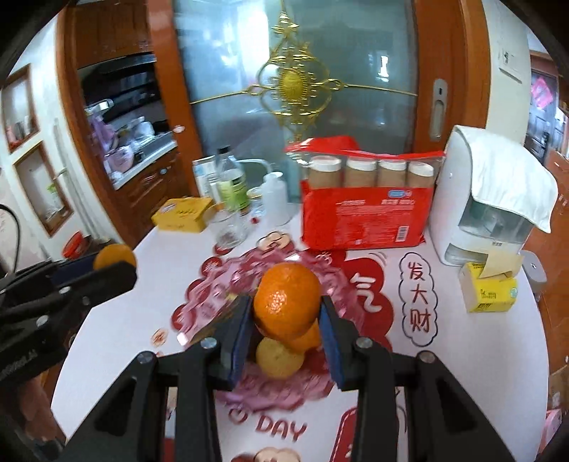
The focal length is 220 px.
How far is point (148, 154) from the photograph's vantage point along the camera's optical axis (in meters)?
1.242

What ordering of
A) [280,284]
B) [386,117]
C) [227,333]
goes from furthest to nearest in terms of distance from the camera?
[386,117], [280,284], [227,333]

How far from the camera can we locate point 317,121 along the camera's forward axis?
0.471 m

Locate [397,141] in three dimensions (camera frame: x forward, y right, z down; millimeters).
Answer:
(445, 280, -255)

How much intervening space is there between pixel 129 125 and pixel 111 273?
188.5cm

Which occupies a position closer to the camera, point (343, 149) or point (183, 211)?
point (343, 149)

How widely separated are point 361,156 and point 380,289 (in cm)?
25.4

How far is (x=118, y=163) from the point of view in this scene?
1.006 meters

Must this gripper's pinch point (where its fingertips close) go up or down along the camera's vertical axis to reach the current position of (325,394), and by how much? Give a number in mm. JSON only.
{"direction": "down", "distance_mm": 142}

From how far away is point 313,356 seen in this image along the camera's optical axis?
0.294m

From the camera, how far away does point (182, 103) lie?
48.2 centimetres

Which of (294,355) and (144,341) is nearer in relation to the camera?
(294,355)

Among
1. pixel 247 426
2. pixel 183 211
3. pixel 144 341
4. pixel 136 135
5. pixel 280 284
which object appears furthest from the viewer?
pixel 136 135

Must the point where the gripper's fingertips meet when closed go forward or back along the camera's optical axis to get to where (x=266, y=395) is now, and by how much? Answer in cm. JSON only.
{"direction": "forward", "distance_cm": 10.5}

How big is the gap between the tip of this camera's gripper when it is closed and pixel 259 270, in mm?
272

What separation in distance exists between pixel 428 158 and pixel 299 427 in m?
0.523

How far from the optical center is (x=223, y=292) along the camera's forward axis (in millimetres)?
371

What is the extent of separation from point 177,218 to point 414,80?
705 millimetres

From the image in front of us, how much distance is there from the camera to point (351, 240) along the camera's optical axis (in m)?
0.441

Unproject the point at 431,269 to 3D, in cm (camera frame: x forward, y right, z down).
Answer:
(39.9, 32.2, 5.5)

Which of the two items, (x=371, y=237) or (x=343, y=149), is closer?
(x=343, y=149)

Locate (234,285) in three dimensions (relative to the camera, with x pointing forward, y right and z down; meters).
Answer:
(0.383, -0.093, 0.075)

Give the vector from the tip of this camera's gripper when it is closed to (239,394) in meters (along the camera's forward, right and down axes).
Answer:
(0.101, -0.061, 0.159)

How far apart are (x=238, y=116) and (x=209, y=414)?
627 millimetres

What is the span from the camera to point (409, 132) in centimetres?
41.6

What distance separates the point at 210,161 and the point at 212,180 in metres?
0.082

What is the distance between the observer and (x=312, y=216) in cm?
42.0
